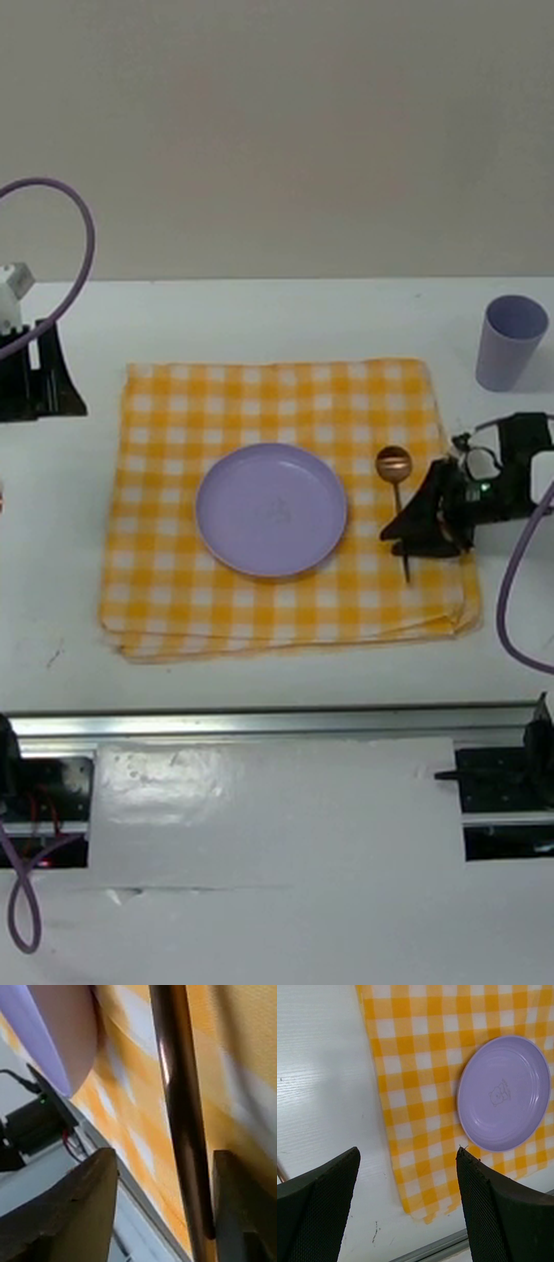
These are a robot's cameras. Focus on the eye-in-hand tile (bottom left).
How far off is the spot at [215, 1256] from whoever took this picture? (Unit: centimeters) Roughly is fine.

around 15 centimeters

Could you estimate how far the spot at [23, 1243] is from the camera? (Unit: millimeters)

around 81 millimeters

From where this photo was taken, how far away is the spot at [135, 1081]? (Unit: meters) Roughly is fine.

around 0.20 meters

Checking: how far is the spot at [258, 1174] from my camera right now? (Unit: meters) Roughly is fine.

around 0.13 meters

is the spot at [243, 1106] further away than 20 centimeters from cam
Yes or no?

no

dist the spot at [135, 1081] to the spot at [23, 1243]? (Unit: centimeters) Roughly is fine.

around 13 centimeters

